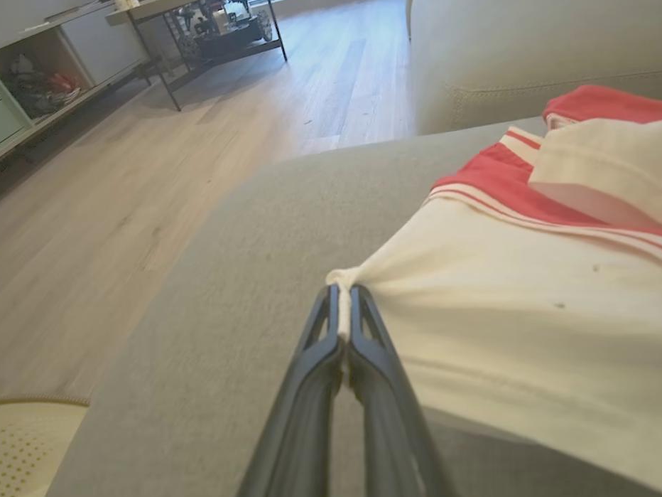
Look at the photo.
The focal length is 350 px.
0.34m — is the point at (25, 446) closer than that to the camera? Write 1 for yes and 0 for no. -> 0
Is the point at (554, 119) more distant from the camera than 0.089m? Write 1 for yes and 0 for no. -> 1
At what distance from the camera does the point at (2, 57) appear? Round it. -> around 1.51m
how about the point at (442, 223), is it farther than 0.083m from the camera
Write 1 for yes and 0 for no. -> 1
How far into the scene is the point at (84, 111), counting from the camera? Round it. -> around 1.98m
